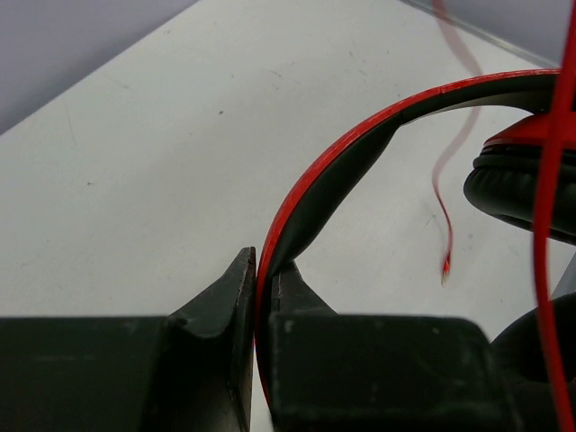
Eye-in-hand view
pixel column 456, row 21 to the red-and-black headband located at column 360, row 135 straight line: 0.645 meters
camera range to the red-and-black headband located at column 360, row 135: 0.117 meters
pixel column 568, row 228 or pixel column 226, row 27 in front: pixel column 568, row 228
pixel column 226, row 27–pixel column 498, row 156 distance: 0.584 meters
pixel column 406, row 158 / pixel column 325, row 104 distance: 0.143 meters
